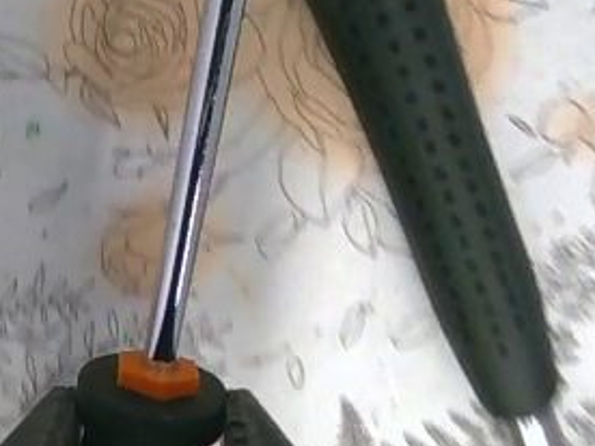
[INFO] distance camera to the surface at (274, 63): 15 centimeters
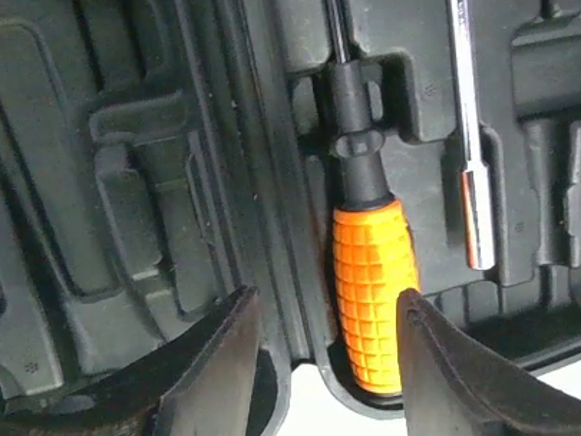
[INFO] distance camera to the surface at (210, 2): 14 centimeters
